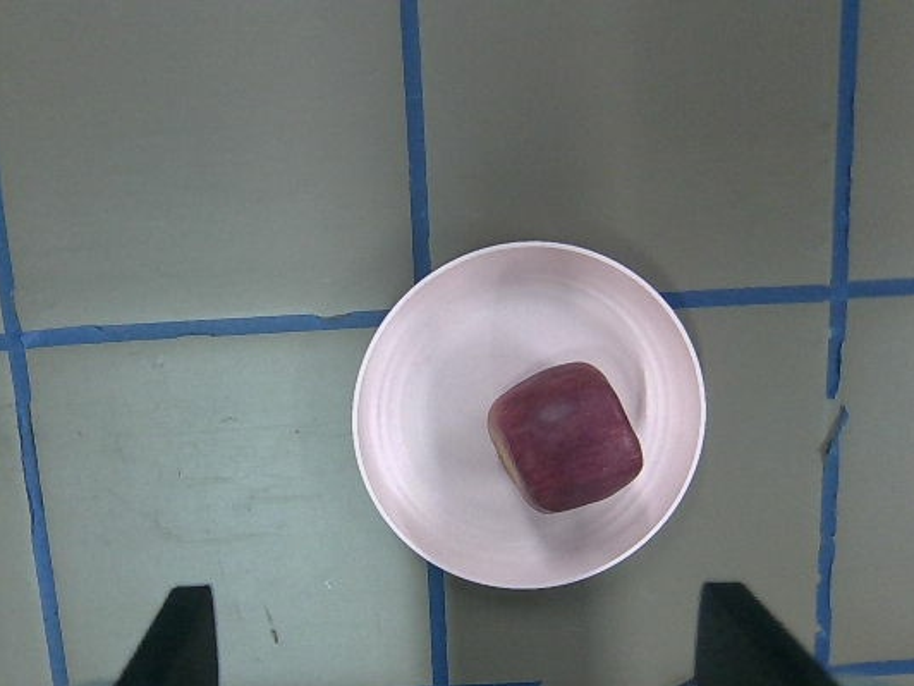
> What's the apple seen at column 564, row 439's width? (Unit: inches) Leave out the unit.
2.6
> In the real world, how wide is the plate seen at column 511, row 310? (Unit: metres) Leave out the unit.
0.196
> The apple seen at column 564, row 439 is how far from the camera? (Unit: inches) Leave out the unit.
15.6
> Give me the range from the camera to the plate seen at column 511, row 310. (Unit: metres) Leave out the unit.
0.457
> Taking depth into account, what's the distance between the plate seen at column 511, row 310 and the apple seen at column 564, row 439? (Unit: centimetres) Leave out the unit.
9.6
